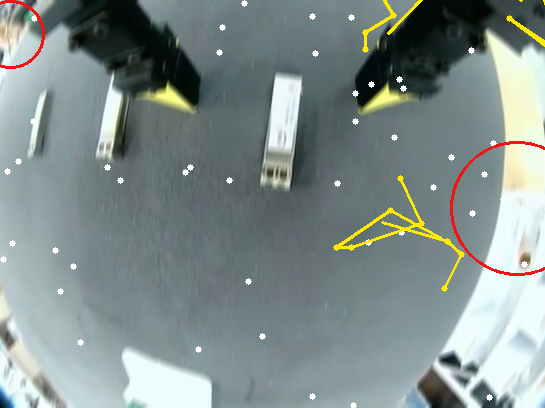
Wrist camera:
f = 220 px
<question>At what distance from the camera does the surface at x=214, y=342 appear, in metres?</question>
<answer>0.123</answer>
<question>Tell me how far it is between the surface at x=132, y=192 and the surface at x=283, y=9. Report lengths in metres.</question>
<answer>0.145</answer>
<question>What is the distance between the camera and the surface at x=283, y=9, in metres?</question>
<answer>0.096</answer>
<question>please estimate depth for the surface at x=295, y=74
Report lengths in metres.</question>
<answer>0.103</answer>
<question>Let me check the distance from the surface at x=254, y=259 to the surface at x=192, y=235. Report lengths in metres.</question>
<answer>0.036</answer>
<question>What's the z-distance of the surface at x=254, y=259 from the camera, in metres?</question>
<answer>0.115</answer>
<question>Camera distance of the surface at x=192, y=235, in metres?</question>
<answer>0.113</answer>
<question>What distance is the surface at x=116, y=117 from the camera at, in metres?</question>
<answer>0.095</answer>
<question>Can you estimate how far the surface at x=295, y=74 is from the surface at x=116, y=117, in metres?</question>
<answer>0.106</answer>
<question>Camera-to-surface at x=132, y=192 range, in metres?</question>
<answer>0.109</answer>
